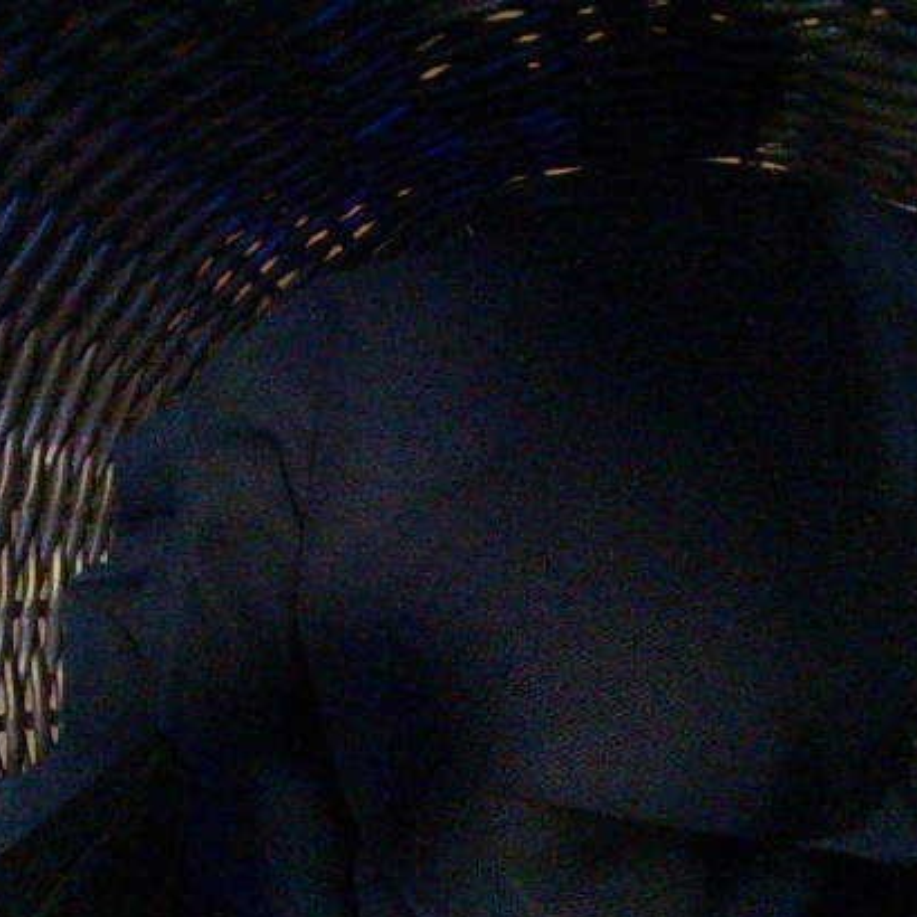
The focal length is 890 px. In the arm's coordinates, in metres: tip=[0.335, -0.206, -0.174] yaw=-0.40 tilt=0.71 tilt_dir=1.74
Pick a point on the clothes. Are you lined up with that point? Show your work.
Clothes: pixel (587, 602)
Where the gripper would land, going straight down: (590, 718)
Gap right in the image ≈ -0.002 m
Gap up in the image ≈ 0.017 m
Image right, in the arm's axes = (cos(yaw), sin(yaw)) = (cos(-0.40), sin(-0.40)) = (0.921, -0.389)
Image up, in the arm's axes = (-sin(yaw), cos(yaw)) = (0.389, 0.921)
Move = gap right * image right + gap up * image up = -0.002 * (0.921, -0.389) + 0.017 * (0.389, 0.921) = (0.005, 0.016) m
New position = tip + move = (0.335, -0.206) + (0.005, 0.016) = (0.340, -0.190) m
Distance to move = sqrt(0.005^2 + 0.016^2) = 0.017 m
Lined up (within 0.02 m)? 0.017 < 0.02, so yes
